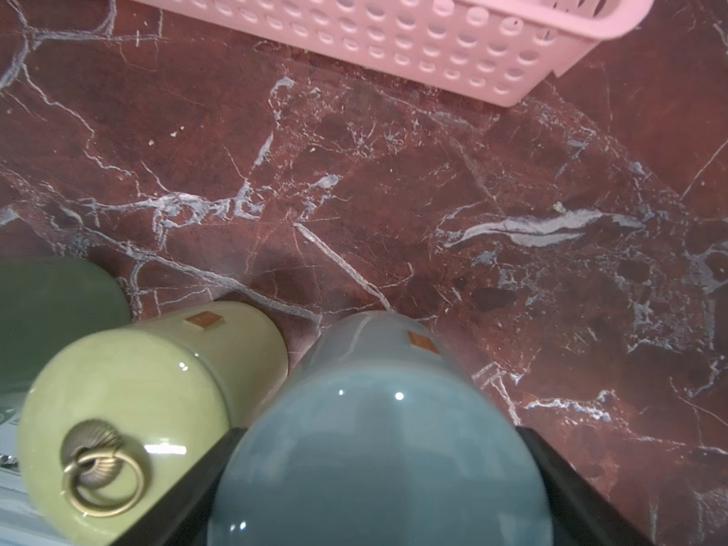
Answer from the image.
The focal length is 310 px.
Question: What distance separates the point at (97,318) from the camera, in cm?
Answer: 18.6 centimetres.

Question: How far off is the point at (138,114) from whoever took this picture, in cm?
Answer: 20.2 centimetres.

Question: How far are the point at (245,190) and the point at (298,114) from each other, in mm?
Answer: 57 millimetres.

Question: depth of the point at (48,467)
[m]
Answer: 0.115 metres.

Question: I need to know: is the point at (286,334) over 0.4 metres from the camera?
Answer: No.

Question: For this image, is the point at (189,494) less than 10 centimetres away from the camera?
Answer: Yes.

